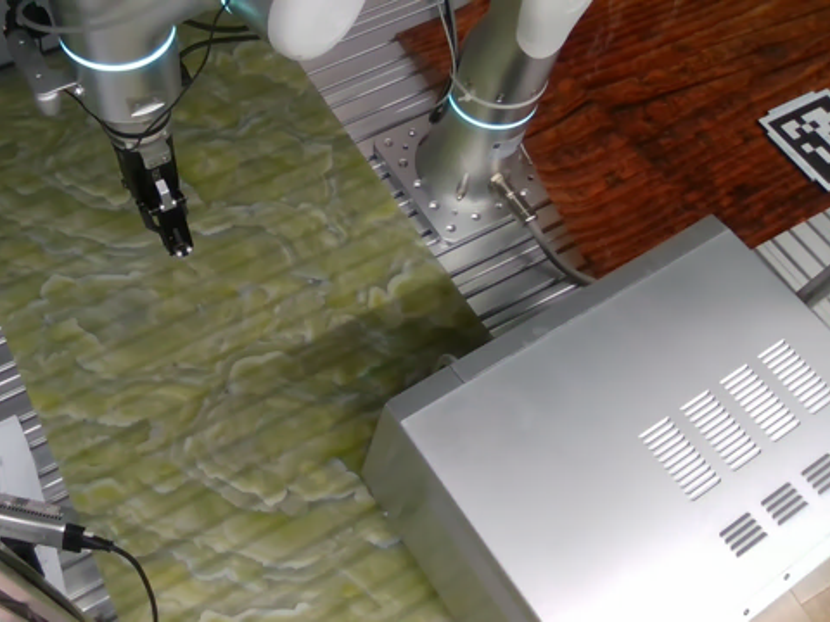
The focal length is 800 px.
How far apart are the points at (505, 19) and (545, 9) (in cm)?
6.1
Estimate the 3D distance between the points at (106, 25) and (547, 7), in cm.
50.8
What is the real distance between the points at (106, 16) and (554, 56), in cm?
59.9
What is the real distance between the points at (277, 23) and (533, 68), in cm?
48.6
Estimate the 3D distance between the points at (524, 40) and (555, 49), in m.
0.060
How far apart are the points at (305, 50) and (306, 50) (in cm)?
0.2
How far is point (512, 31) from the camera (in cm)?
94.0
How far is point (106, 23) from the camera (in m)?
0.631
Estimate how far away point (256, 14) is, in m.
0.629
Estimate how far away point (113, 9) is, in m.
0.620
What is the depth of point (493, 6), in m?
0.944
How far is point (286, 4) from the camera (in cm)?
60.6
